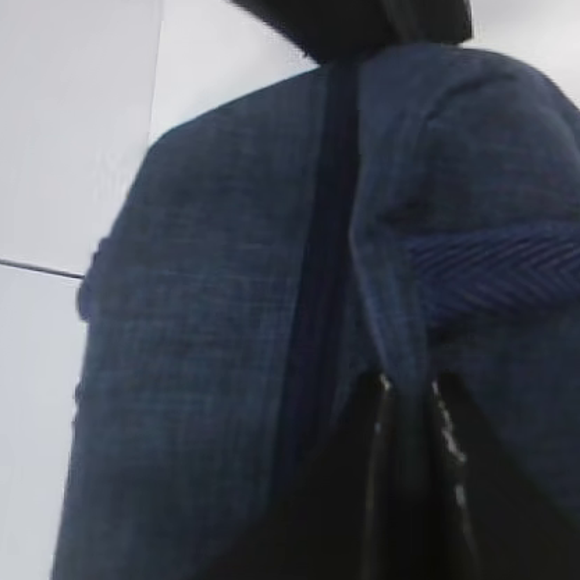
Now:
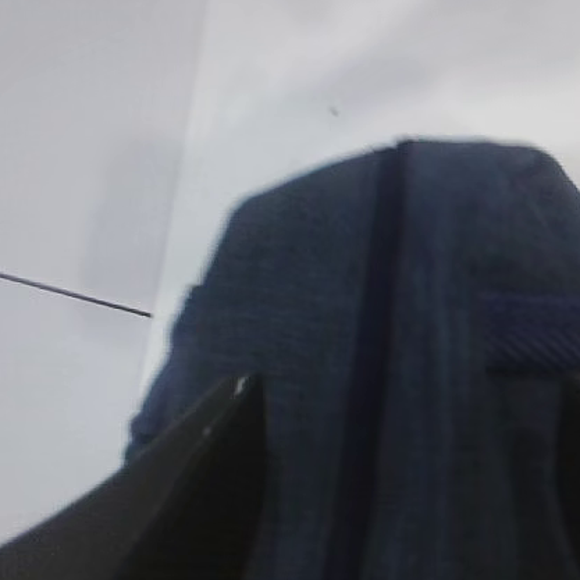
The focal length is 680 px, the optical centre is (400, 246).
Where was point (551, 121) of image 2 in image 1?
[535, 17]
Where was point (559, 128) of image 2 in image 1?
[544, 24]
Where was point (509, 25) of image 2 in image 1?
out of view
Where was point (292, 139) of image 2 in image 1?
[256, 74]
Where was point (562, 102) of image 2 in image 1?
out of view
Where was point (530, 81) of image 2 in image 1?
out of view
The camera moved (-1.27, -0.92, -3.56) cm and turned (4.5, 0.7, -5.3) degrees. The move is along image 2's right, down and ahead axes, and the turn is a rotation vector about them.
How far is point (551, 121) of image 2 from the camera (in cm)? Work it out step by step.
In image 1: (535, 17)
Lens distortion: small
With the camera's turn undone = (535, 17) rotated by (-4.5, -0.7, 5.3) degrees = (541, 88)
Shift in y = 88 − 121 = -33 px
Pixels from centre = 88 − 246 = -158 px
Depth = (focal length × move down − pixels from centre × move ahead) ÷ shift = (680 × (-0.92) − (-158) × (-3.56)) ÷ (-33) = (-625.6 − 562.48) ÷ (-33) = -1188.08 ÷ (-33) = 36.0 cm
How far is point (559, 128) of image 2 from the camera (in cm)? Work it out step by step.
In image 1: (544, 24)
Lens distortion: small
With the camera's turn undone = (544, 24) rotated by (-4.5, -0.7, 5.3) degrees = (549, 96)
Shift in y = 96 − 128 = -32 px
Pixels from centre = 96 − 246 = -150 px
Depth = (focal length × move down − pixels from centre × move ahead) ÷ shift = (680 × (-0.92) − (-150) × (-3.56)) ÷ (-32) = (-625.6 − 534) ÷ (-32) = -1159.6 ÷ (-32) = 36.2 cm
